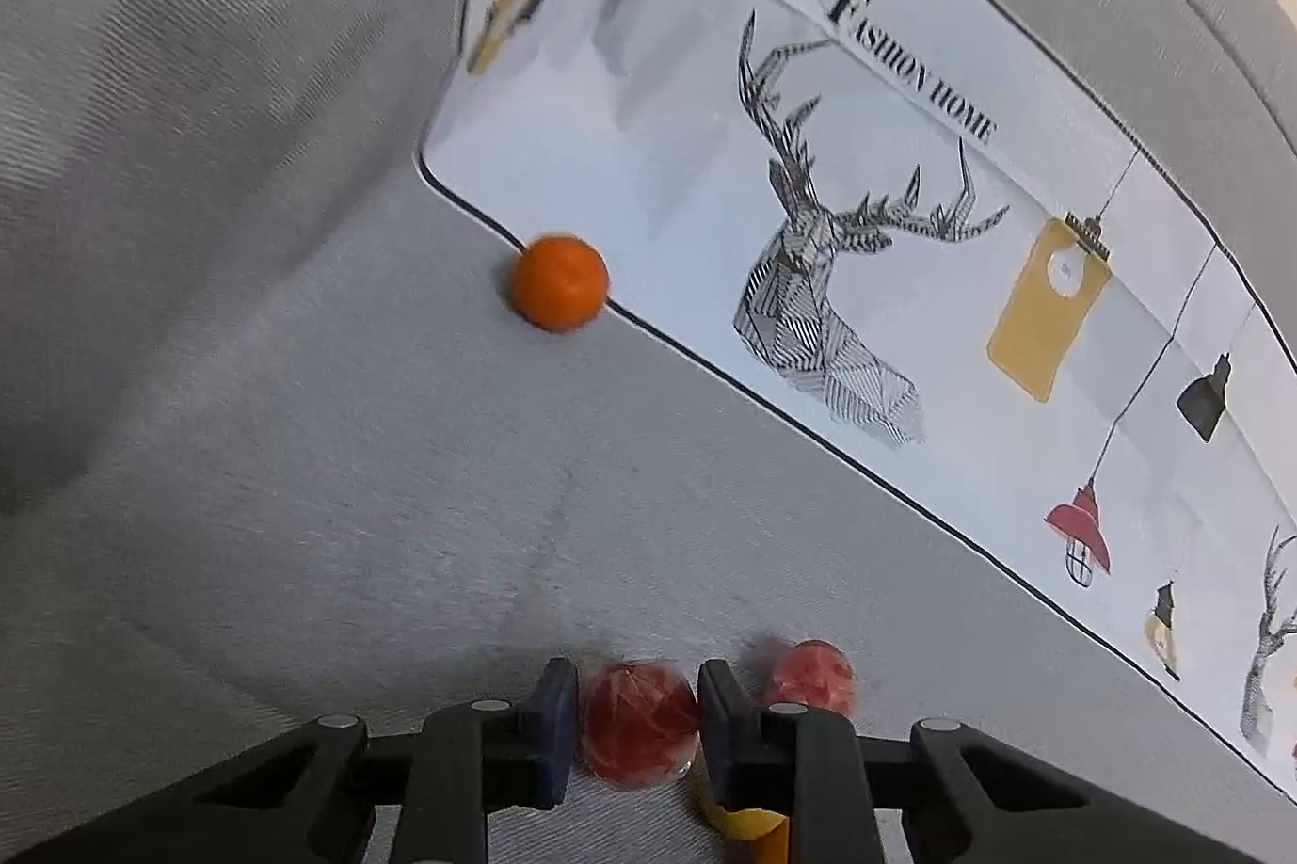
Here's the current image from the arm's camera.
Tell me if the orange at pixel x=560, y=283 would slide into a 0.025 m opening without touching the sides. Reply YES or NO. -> NO.
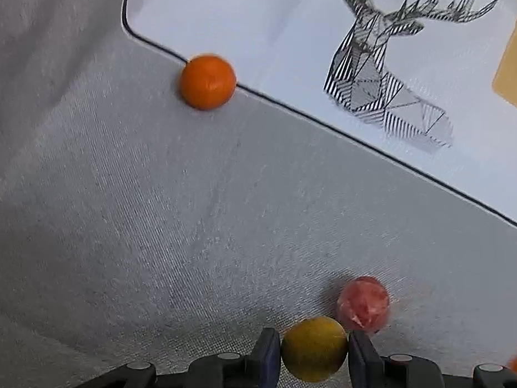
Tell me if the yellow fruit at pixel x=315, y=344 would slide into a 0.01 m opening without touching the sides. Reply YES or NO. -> NO.
